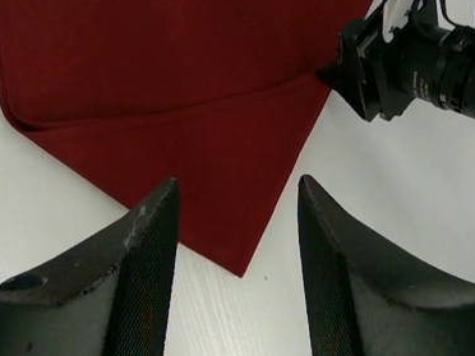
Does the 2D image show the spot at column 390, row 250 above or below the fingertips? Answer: below
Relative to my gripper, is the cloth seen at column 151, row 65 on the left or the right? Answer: left
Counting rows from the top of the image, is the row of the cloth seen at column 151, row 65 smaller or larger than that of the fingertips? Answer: smaller
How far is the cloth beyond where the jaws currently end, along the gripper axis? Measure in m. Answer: 0.260
